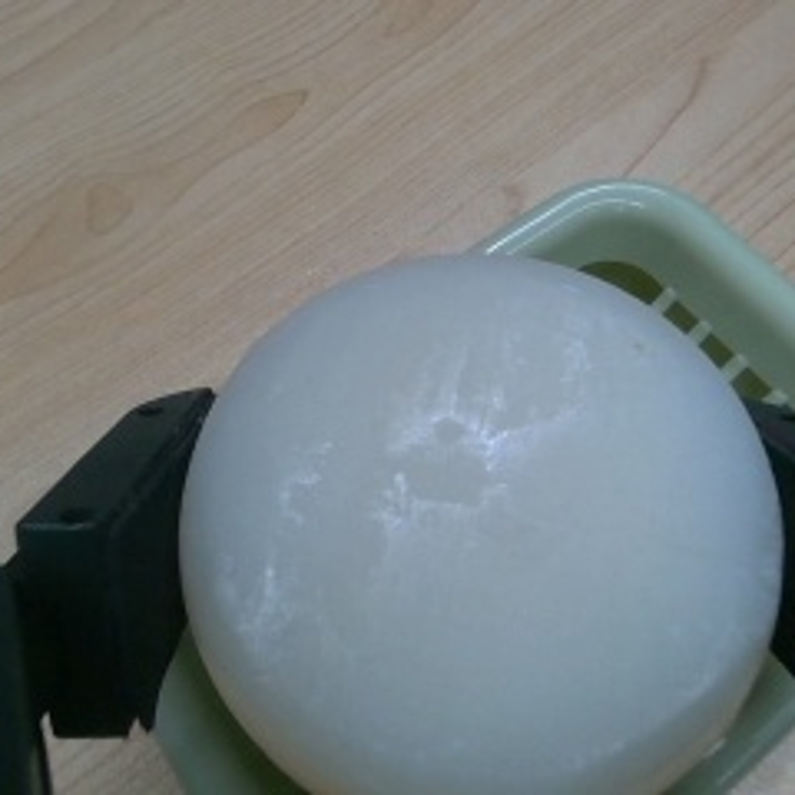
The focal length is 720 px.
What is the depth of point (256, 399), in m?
0.079
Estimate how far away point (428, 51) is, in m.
0.188
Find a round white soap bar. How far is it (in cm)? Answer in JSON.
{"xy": [481, 538], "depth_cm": 6.9}
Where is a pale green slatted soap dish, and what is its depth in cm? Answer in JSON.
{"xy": [624, 230], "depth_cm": 12.9}
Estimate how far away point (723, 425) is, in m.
0.077
